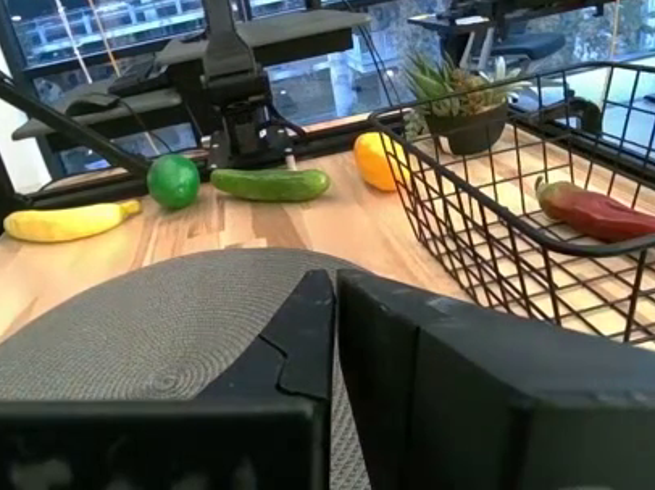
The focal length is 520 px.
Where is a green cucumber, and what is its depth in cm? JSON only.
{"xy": [262, 184], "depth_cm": 63.3}
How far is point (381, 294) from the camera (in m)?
0.087
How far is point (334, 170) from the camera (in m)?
0.696
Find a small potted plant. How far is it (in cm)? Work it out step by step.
Location: (462, 116)
Edges: (457, 154), (464, 70)
Apparent size = sqrt((464 - 457)^2 + (154 - 70)^2) = 84 px
Physical size ≈ 10.1 cm
Distance from the camera = focal length * physical size / apparent size = 520 * 10.1 / 84 = 62.5 cm
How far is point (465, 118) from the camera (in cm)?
62.3
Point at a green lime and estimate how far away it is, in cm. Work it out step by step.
Location: (171, 181)
Edges: (173, 155), (173, 208)
Apparent size = 208 - 155 = 53 px
Physical size ≈ 6.8 cm
Distance from the camera = focal length * physical size / apparent size = 520 * 6.8 / 53 = 66.7 cm
